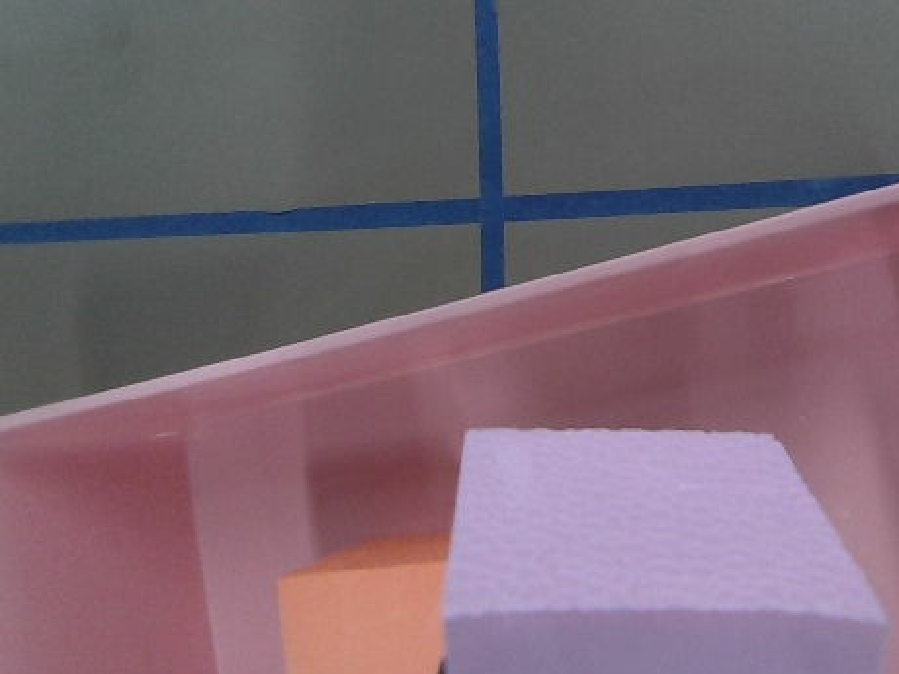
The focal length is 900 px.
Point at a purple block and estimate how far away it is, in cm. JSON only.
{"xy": [622, 555], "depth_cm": 9.7}
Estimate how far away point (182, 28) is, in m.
0.41
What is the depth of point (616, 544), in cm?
9.9
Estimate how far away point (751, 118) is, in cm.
33.7
